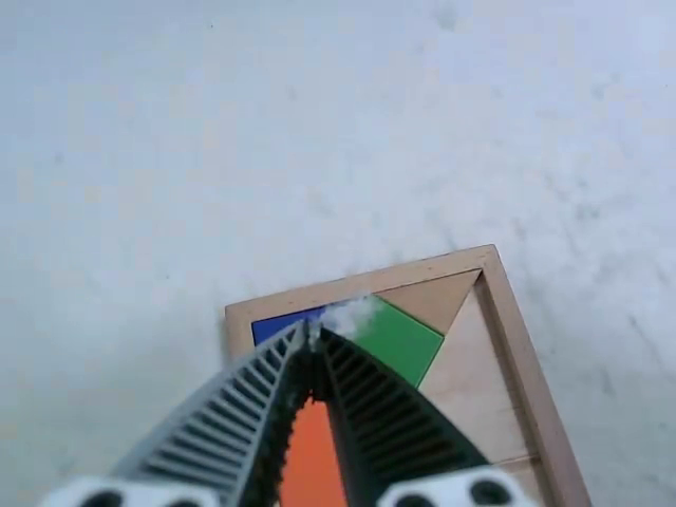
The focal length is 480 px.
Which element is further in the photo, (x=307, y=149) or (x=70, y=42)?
(x=70, y=42)

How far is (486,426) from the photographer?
173mm

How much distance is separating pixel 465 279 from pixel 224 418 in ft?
0.385

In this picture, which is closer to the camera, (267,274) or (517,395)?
(517,395)

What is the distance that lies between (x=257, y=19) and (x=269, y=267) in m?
0.131

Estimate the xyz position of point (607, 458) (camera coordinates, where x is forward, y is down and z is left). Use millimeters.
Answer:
(172, 75, -100)

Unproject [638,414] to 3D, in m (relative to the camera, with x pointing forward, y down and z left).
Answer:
(0.176, 0.061, -0.114)

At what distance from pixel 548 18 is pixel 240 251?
0.186 metres

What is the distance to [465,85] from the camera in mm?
223

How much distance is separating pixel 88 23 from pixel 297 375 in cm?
22.2

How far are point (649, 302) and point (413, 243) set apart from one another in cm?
9.4

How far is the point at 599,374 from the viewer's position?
181mm

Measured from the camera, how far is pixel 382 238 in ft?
0.657

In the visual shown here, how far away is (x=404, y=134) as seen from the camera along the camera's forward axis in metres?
0.217

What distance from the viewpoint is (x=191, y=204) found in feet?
0.683

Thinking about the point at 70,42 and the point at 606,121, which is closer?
the point at 606,121

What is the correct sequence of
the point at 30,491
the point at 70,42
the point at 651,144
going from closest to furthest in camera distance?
1. the point at 30,491
2. the point at 651,144
3. the point at 70,42

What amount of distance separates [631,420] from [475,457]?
125mm

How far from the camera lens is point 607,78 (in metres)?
0.221

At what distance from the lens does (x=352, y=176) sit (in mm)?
211

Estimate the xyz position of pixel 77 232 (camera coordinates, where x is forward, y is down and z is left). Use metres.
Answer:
(0.205, -0.006, 0.106)

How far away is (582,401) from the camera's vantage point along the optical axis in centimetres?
17.8

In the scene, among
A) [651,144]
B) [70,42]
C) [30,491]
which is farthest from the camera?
[70,42]
